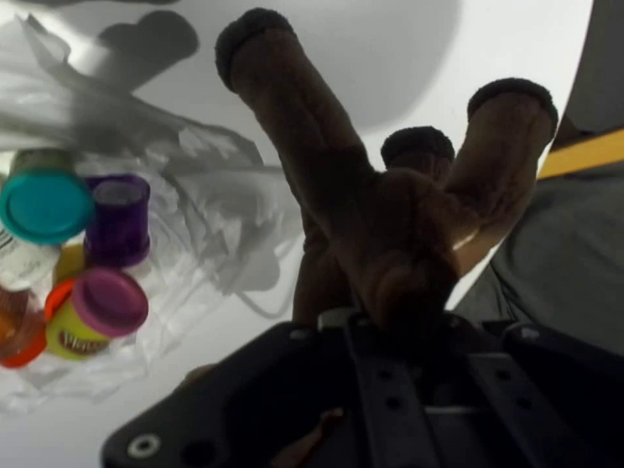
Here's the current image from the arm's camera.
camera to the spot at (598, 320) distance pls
The camera is 1236 mm from the spot at (598, 320).
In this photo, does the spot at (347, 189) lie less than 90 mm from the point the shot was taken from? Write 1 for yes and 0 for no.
0
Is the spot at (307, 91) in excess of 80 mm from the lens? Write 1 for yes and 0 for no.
1
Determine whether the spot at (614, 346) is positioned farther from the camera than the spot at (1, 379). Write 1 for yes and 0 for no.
1
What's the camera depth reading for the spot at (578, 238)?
Roughly 1179 mm.
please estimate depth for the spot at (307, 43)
Roughly 345 mm from the viewpoint.
